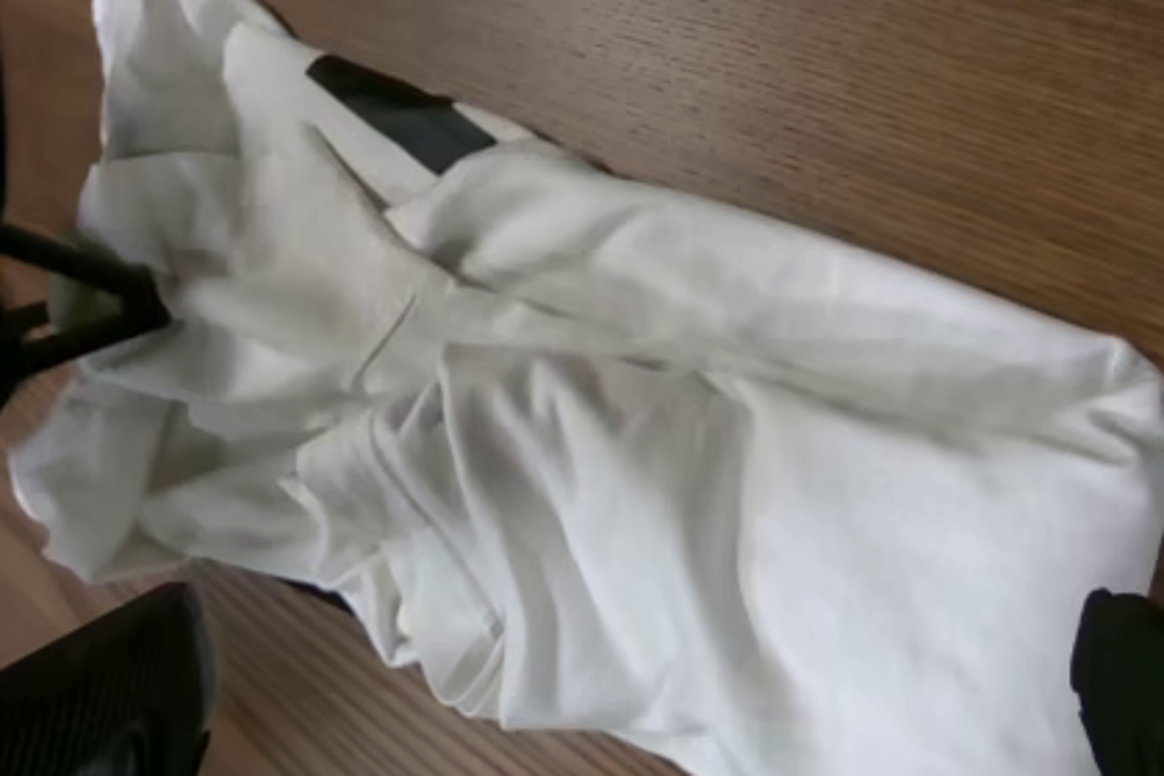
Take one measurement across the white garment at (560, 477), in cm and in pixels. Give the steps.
Real size ≈ 16.3 cm
Opposite edges: (477, 713), (663, 188)
Apparent size = √((663 - 477)² + (713 - 188)²) = 557 px
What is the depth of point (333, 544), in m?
0.285
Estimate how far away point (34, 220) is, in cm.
41.6
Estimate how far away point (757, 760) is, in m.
0.231
